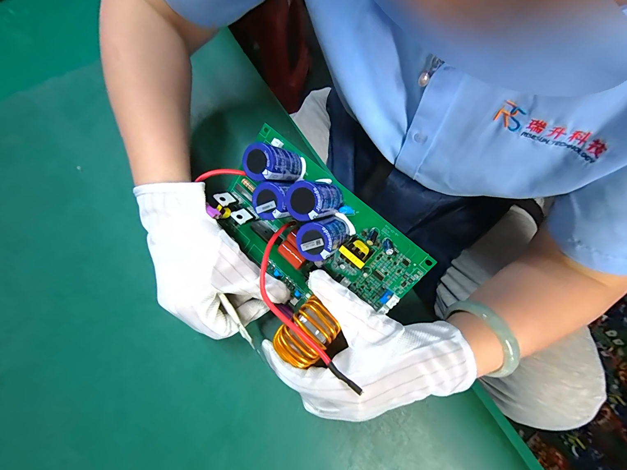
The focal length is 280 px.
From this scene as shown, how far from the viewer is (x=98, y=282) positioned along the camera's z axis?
0.967 feet

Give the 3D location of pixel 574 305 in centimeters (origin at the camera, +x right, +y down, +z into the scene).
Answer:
(23.6, 6.4, 25.1)

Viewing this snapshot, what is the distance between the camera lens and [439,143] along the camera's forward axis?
29.2cm

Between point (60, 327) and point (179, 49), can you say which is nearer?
point (179, 49)

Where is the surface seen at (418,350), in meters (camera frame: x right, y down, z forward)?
(0.083, 0.091, 0.220)

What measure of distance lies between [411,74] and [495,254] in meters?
0.266

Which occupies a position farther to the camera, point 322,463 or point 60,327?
point 60,327

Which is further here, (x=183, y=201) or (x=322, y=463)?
(x=322, y=463)

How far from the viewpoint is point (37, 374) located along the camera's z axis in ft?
0.866

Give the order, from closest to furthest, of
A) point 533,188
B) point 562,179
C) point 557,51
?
point 557,51, point 562,179, point 533,188

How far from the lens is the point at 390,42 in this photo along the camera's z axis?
9.89 inches

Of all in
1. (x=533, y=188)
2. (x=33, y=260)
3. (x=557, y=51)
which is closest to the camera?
(x=557, y=51)

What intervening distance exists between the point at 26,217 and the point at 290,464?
38.6cm

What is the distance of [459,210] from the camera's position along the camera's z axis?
1.401ft

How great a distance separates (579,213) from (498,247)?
149 mm

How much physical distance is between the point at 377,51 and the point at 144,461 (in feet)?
1.422

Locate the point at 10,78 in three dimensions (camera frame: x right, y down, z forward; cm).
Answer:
(-57.0, -29.4, 52.4)

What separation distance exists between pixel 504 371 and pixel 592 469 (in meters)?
0.712

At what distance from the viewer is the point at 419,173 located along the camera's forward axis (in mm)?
331

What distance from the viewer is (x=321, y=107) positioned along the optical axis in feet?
1.621

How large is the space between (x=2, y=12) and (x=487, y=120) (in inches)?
28.68

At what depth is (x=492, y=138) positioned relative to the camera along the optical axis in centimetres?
25.0

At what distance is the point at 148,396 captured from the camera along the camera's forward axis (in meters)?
0.268
